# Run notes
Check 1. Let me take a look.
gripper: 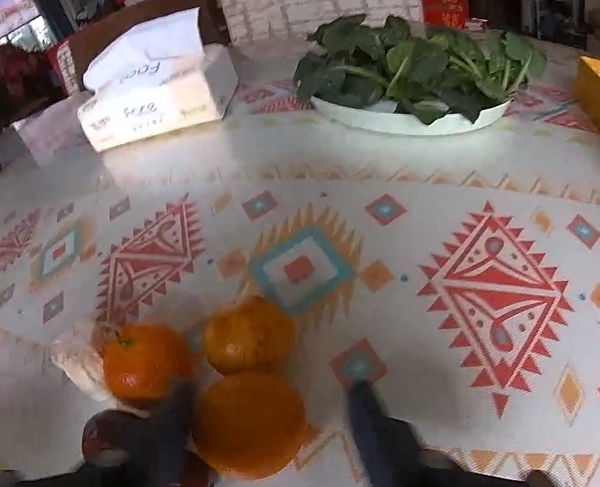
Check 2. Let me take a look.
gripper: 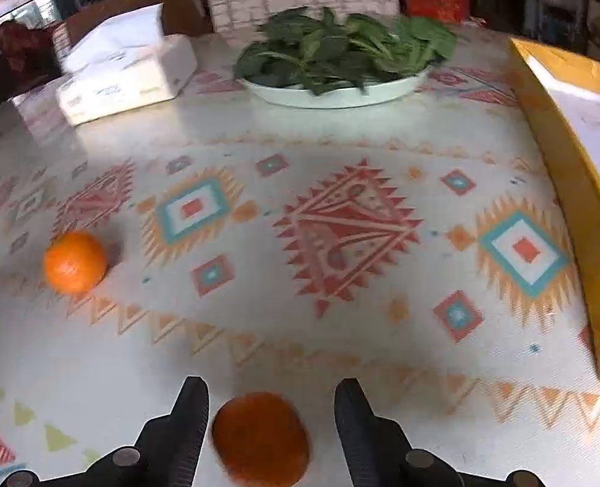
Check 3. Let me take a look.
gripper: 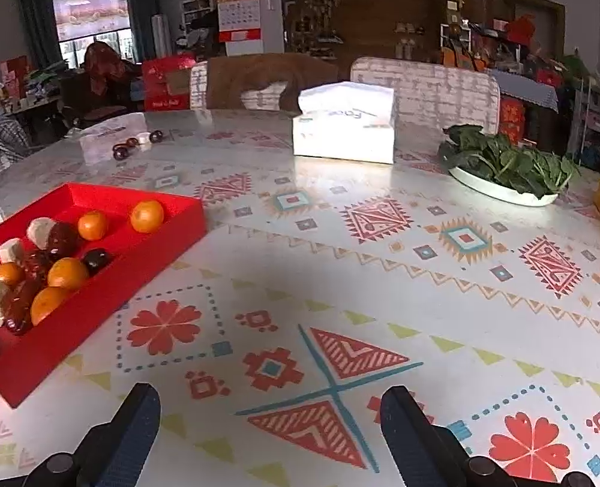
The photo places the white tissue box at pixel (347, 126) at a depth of nineteen inches.
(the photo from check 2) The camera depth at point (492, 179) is eight inches.
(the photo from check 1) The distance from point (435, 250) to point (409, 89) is four inches.
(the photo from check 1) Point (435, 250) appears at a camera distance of six inches.
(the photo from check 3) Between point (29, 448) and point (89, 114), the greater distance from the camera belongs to point (89, 114).
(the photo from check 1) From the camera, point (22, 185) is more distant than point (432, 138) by five inches.
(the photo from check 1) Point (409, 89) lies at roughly eight inches from the camera.
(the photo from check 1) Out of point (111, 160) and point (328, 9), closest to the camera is point (111, 160).
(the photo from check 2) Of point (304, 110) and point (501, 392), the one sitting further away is point (304, 110).
